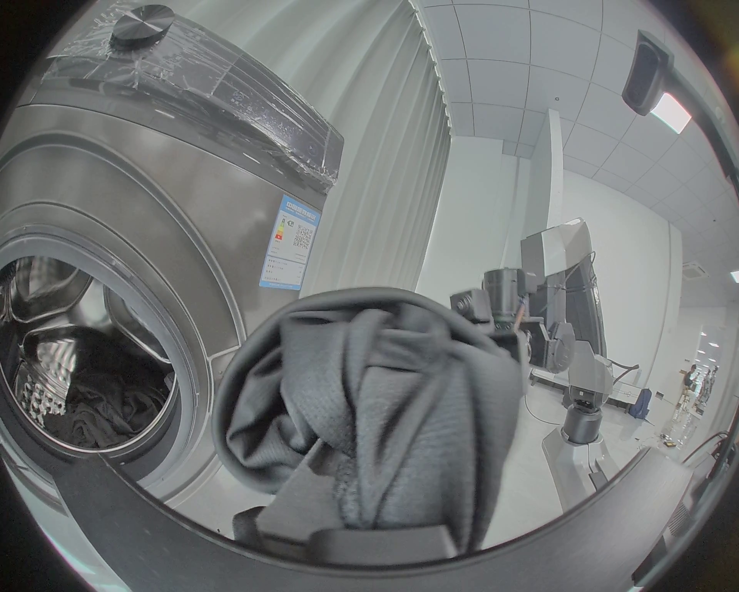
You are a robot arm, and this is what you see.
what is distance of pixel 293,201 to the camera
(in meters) 0.217 m
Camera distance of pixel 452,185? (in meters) 2.281 m
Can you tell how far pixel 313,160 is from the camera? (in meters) 0.210 m
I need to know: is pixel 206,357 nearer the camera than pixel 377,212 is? Yes
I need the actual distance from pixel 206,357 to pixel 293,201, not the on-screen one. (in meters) 0.209 m
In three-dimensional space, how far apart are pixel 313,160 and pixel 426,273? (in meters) 2.370 m
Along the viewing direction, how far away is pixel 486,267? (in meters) 2.183 m
